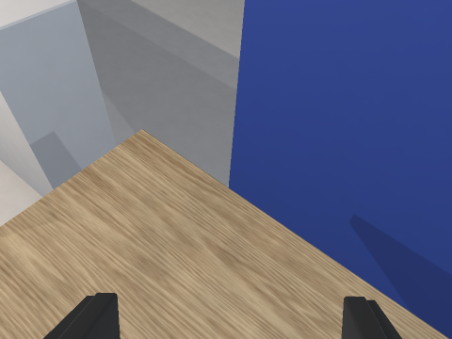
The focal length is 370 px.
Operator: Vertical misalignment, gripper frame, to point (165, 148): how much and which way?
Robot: From the hand camera's perspective, point (165, 148) is offset from the gripper centerline by 1.1cm up.
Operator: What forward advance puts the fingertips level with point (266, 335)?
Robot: The forward offset of point (266, 335) from the gripper's fingertips along the gripper's pointing direction is 21.8cm.
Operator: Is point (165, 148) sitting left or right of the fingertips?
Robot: Point (165, 148) lies to the gripper's left.
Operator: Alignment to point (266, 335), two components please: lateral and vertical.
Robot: The horizontal and vertical correction to target point (266, 335) is 1.7cm right and 15.8cm down.
